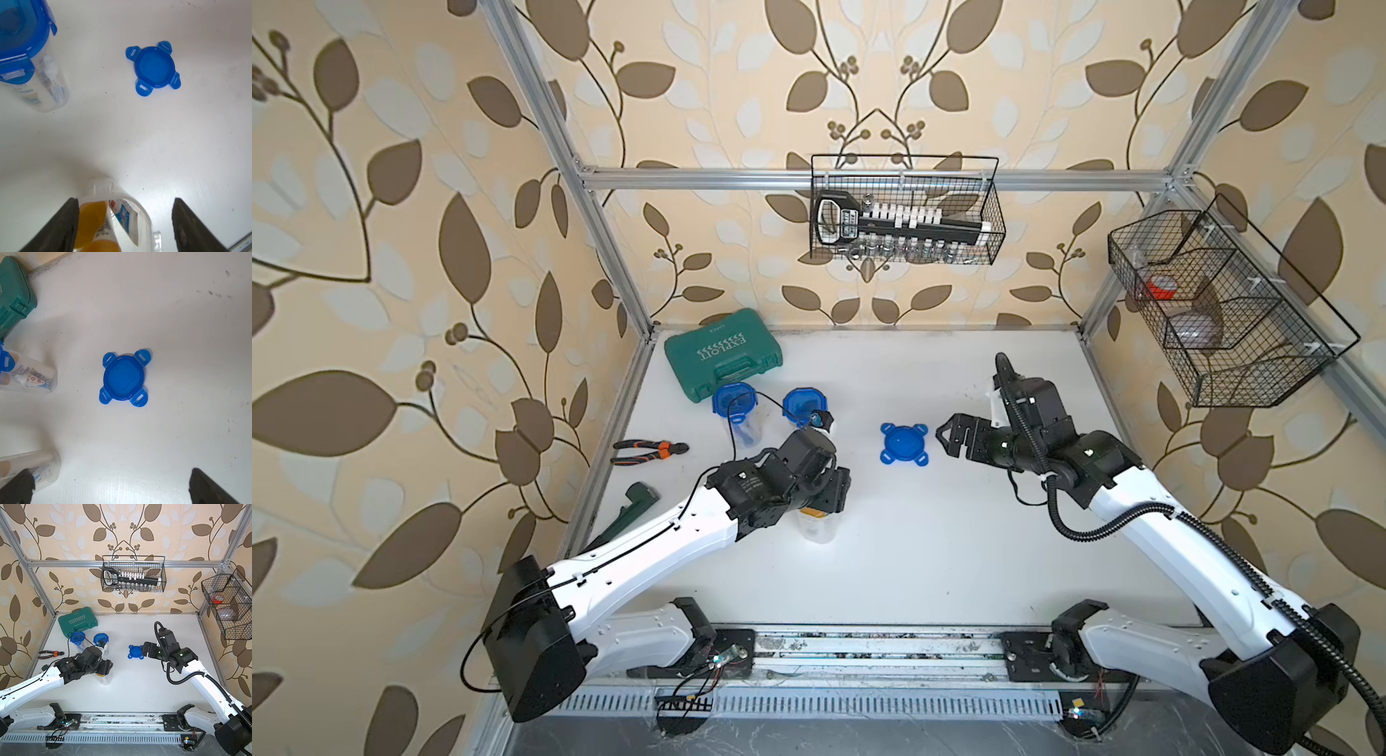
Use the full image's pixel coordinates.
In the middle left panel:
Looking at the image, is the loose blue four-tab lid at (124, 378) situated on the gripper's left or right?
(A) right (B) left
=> A
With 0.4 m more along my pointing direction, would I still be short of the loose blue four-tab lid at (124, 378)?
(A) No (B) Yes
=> A
